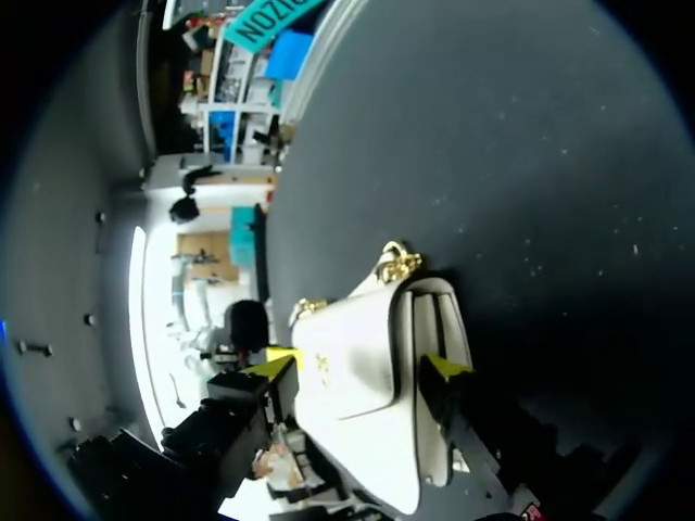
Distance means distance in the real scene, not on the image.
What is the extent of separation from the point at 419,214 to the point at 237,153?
382.9cm

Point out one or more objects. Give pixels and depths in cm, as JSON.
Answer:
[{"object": "bag", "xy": [354, 369], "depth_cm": 11.8}]

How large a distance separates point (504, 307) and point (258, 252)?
142.9cm

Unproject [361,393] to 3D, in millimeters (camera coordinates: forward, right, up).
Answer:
(112, 1, -66)

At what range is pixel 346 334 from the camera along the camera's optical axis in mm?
129

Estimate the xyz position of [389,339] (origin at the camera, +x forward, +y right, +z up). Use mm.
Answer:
(97, 13, -30)

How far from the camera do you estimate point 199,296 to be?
6.127 feet

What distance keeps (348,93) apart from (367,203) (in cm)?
15.7

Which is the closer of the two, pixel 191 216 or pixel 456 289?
pixel 456 289

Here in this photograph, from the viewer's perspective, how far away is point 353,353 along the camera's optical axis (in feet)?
0.40

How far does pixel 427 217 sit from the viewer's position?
13.4 cm

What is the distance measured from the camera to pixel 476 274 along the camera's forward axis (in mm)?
106

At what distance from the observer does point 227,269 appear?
2758 mm

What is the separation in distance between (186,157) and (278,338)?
12.726ft

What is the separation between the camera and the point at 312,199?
0.32m

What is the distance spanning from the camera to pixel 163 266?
243.4 cm

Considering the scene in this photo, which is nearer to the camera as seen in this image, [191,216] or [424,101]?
[424,101]

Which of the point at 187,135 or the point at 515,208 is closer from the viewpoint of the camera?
the point at 515,208
